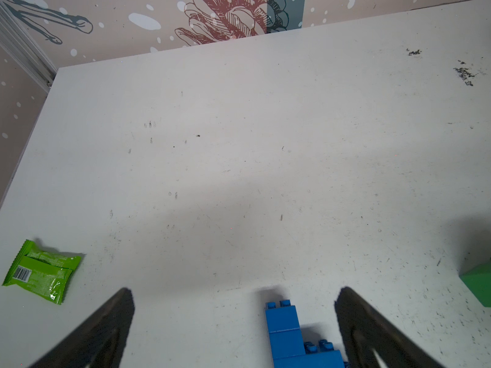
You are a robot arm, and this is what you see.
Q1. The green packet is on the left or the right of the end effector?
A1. In the photo, the green packet is found to the left of the gripper.

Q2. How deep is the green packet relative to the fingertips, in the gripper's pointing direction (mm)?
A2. Projected onto the approach axis, the distance from the fingertips to the green packet comes to 124 mm.

